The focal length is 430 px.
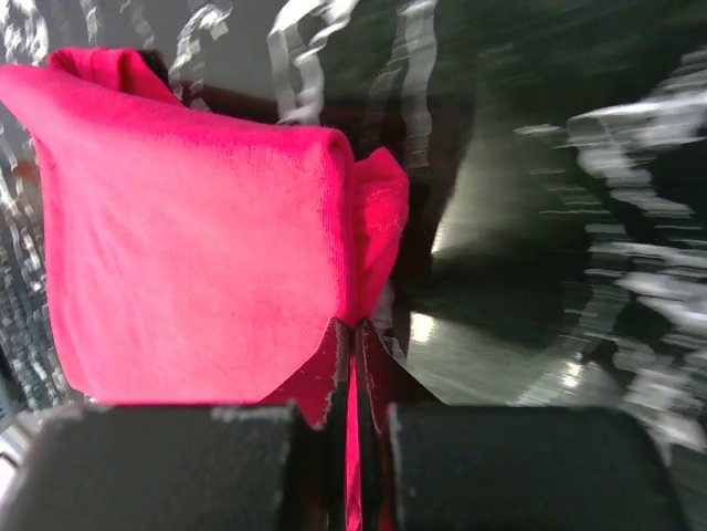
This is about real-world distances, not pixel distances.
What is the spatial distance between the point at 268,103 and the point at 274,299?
0.235 ft

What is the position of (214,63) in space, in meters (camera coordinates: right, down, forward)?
(-0.055, -0.080, 0.166)

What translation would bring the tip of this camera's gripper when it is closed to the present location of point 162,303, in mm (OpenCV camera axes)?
(-88, -4, 50)

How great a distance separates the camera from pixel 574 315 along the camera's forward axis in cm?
12.2

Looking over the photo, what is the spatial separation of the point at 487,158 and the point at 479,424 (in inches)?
3.98

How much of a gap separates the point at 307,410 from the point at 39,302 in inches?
16.74

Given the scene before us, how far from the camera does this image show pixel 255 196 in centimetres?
13.7

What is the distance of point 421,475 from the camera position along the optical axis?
31 millimetres

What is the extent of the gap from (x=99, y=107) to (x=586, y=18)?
0.167 metres

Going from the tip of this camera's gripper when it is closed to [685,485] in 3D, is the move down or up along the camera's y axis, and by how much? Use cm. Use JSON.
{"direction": "down", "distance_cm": 4.1}

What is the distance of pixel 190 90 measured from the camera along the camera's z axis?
0.179 meters

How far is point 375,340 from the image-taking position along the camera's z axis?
12.1cm

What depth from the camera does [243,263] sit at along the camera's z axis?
15.8cm

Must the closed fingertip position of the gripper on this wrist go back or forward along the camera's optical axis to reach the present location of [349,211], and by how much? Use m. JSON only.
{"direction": "back", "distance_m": 0.023}

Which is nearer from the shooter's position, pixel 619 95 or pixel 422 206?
pixel 619 95

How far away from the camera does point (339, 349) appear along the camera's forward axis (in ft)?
0.369

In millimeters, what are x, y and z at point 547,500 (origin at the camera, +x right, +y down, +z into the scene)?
(13, 16, 30)

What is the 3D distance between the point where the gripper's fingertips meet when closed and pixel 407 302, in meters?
0.021

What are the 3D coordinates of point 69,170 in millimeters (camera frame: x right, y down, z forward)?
(-141, -49, 209)

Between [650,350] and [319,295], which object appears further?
[319,295]

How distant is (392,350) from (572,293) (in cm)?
7.0

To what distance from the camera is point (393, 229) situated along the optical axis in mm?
132

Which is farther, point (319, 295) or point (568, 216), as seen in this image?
point (319, 295)

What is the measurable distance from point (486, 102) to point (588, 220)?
4.1 cm

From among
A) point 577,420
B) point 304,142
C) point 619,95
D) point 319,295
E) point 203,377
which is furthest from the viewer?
point 203,377

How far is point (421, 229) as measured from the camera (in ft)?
0.461

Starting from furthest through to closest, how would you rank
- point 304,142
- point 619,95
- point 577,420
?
point 304,142 > point 619,95 > point 577,420
